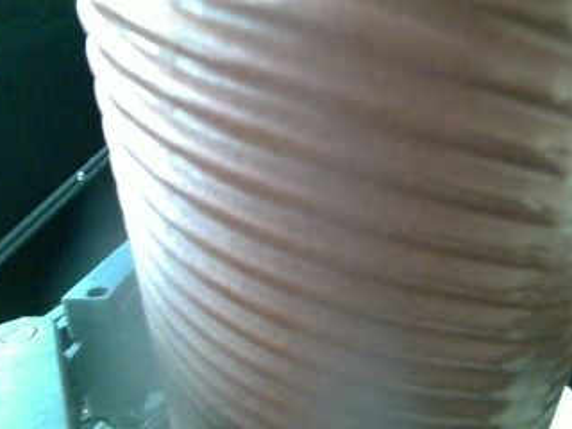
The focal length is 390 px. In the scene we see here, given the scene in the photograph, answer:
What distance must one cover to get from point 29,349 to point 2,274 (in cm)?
125.2

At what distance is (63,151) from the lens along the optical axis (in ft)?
3.83

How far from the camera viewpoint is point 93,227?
1187mm

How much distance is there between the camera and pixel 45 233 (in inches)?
44.57

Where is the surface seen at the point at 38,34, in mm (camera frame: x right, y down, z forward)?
(-706, -515, 1146)

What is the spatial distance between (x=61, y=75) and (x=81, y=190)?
1.116ft

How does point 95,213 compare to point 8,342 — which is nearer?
point 8,342

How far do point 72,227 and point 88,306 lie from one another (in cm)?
124.3

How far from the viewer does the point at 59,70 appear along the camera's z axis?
116.9 cm

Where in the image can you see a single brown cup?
(360,204)

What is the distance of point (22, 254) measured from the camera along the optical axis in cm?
110.3

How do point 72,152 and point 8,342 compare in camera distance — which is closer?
point 8,342

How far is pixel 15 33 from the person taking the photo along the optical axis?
3.673 ft

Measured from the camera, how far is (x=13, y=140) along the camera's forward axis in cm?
111.0

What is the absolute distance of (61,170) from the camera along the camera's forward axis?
1163 mm

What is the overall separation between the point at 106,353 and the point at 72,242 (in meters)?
1.24

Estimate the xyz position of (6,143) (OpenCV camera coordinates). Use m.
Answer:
(-0.763, -0.193, 1.101)
